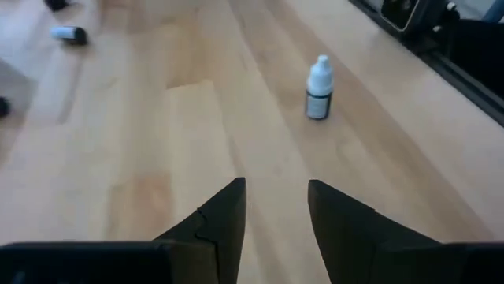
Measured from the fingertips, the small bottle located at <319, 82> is 95 mm away.
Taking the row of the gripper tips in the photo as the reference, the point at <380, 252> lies below it.
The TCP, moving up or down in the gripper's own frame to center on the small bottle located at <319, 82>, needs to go 36 mm up.
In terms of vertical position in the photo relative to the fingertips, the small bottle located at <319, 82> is further up.
